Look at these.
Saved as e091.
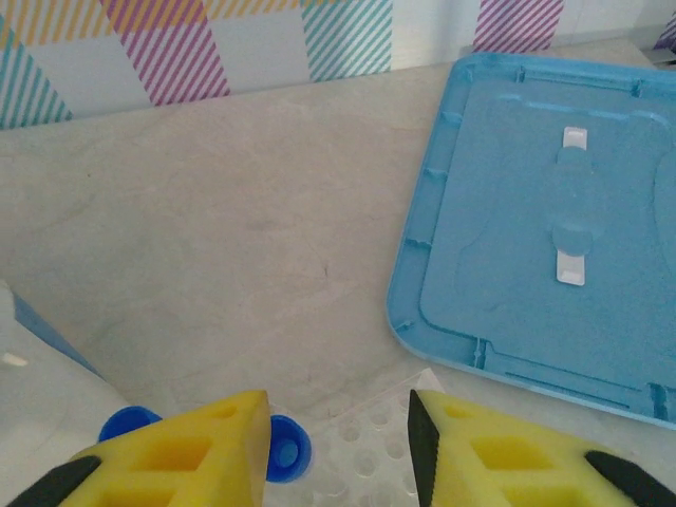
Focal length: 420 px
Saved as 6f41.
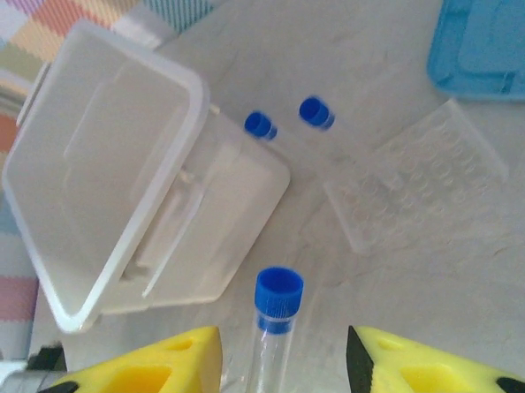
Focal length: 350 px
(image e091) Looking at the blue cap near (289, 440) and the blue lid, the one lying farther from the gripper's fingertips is the blue lid.
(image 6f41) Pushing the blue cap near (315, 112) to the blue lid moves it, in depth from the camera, farther
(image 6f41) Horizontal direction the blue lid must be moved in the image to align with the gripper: left.
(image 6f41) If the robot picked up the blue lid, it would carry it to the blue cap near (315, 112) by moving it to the left in the frame.
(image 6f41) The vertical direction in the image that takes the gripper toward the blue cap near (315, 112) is up.
